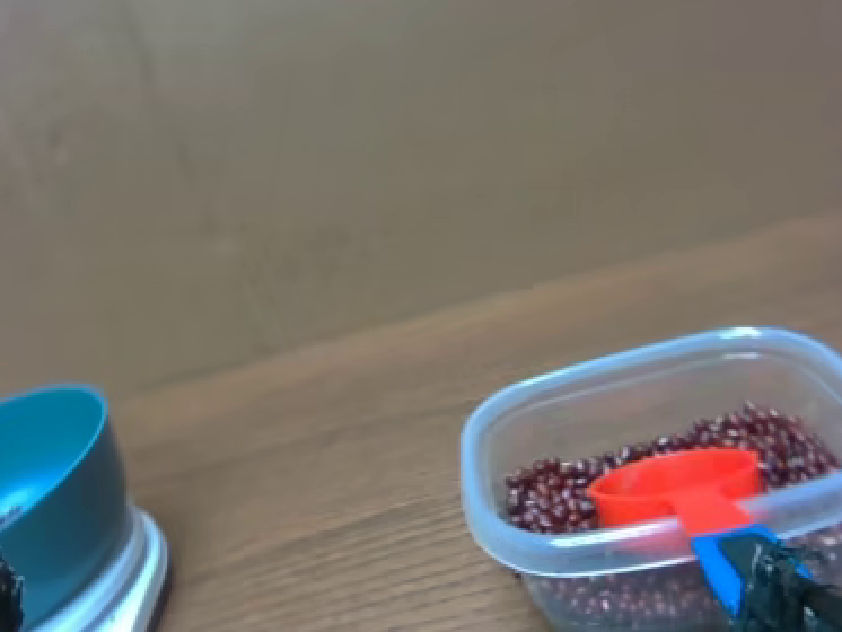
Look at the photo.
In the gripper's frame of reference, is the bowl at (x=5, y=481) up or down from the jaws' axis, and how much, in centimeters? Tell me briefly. Move the gripper 20.2 cm down.
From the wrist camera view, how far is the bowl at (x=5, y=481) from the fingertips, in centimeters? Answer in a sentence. The distance from the fingertips to the bowl at (x=5, y=481) is 43.0 cm.
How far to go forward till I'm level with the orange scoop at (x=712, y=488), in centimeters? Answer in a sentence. To be level with the orange scoop at (x=712, y=488), the gripper must still advance 13.5 cm.
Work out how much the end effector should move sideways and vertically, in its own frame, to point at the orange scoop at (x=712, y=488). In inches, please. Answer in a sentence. It's 4.4 in to the right and 3.3 in down in the gripper's frame.
